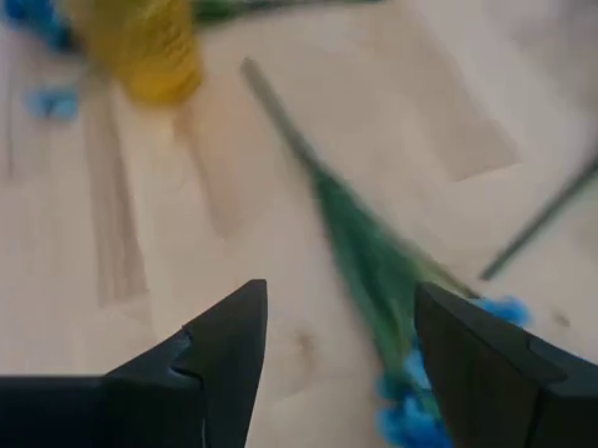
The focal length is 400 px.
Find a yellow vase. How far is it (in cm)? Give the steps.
Position in the image: (136, 31)
Edges: (87, 51), (197, 51)
Size in the image = 197 - 87 = 110 px
True size: about 6.4 cm
Distance = focal length * true size / size in the image = 400 * 6.4 / 110 = 23.3 cm
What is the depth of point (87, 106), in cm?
28.5
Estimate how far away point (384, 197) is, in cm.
24.1
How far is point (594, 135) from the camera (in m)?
0.25
